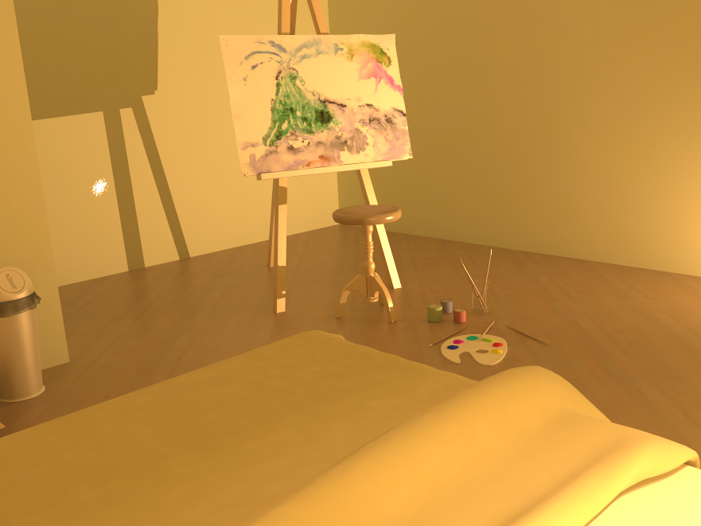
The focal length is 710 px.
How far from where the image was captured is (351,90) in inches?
155

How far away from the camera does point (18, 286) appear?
2761 millimetres

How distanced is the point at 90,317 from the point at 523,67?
10.1 feet

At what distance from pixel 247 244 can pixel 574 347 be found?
3.09 m

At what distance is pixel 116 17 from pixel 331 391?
372 centimetres

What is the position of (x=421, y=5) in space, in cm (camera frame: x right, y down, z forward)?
(51, -187, 511)

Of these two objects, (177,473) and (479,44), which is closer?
(177,473)

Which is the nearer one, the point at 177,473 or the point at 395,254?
the point at 177,473

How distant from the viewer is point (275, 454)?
56.7 inches

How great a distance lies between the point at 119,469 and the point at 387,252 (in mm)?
2809

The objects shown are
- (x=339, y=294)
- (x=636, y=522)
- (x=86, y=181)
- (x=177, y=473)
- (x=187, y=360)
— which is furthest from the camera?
(x=86, y=181)

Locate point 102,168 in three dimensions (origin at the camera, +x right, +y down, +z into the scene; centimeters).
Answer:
(-163, -62, 466)

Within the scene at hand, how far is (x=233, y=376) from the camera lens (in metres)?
1.85

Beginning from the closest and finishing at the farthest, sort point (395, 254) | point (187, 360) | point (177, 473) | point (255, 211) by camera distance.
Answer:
point (177, 473), point (187, 360), point (395, 254), point (255, 211)

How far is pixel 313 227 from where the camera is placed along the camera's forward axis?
19.7 ft

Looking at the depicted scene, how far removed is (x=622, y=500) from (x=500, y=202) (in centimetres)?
381

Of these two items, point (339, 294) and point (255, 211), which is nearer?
point (339, 294)

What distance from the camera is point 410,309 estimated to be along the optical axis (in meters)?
3.73

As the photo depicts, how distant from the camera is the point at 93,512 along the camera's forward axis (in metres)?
1.27

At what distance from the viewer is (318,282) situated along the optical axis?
434cm

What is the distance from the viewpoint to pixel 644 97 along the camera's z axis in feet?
13.4

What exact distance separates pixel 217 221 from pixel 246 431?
3924 millimetres

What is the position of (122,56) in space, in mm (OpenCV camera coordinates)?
(-1491, -1351, 4649)
